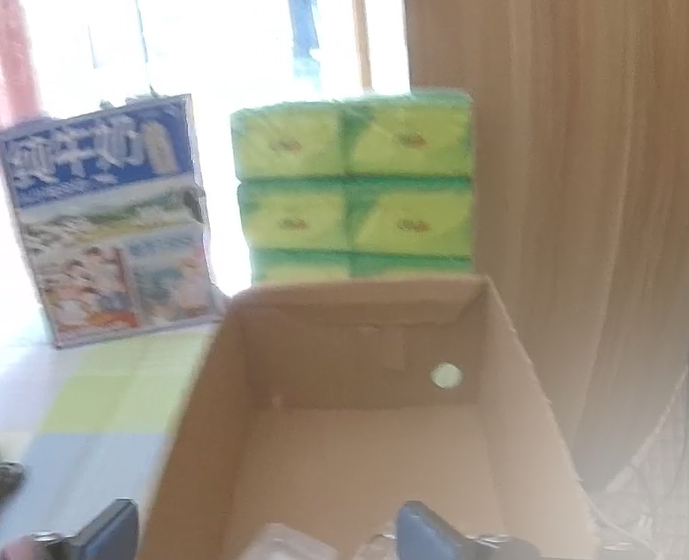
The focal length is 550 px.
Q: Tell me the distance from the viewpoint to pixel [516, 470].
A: 34.8 cm
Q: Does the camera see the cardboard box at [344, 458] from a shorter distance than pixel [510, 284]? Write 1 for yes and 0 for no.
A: 1
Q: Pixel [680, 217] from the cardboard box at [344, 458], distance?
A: 61.5 cm
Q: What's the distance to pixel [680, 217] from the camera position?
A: 70.9 cm
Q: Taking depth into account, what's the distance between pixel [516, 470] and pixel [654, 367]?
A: 62.1 cm
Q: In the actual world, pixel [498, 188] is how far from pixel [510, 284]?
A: 14.0 cm
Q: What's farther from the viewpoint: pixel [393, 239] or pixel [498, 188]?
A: Pixel [498, 188]
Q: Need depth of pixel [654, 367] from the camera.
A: 82.1 cm
